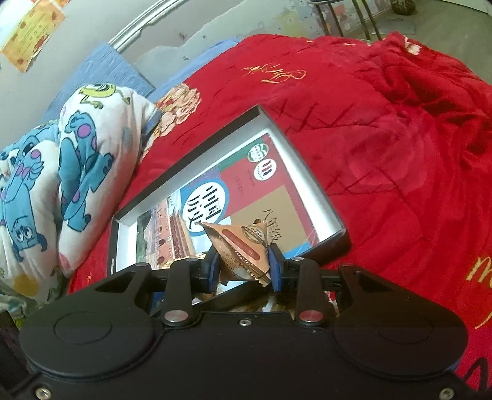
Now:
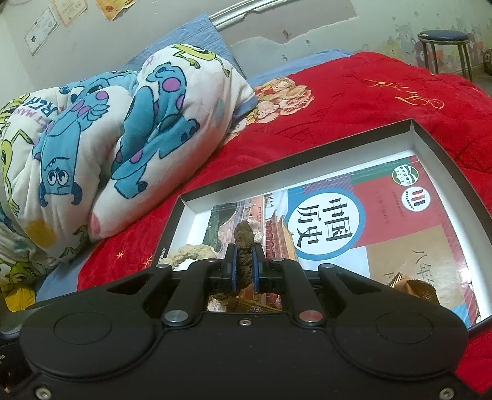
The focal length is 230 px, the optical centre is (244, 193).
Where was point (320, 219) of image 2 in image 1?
[201, 205]
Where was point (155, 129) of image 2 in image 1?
[82, 170]
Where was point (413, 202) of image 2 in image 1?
[262, 173]
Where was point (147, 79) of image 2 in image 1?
[65, 131]
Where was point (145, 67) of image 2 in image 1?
[62, 118]
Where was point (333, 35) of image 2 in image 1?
[227, 23]
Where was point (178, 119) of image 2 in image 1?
[96, 157]
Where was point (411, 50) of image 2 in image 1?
[309, 13]
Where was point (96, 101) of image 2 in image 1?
[32, 160]
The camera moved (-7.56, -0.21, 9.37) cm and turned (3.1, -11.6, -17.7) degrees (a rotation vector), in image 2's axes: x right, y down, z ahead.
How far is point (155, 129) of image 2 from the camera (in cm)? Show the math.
Same point in image 1: (82, 170)
Lens distortion: too large to triangulate
Depth by eye ≈ 37.4 cm
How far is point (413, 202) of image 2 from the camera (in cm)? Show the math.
Same point in image 1: (262, 173)
Lens distortion: too large to triangulate
Depth by eye ≈ 16.9 cm
